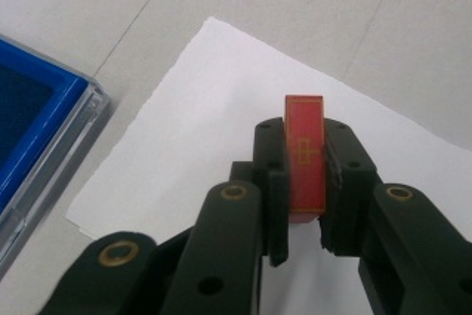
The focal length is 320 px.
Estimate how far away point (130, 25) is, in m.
0.136
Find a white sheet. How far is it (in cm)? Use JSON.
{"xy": [185, 147], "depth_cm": 12.7}
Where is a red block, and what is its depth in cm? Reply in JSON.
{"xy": [304, 157], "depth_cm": 9.9}
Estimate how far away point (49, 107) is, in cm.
11.0
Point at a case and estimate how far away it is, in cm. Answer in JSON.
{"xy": [8, 147], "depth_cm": 10.7}
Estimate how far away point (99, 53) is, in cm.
13.2
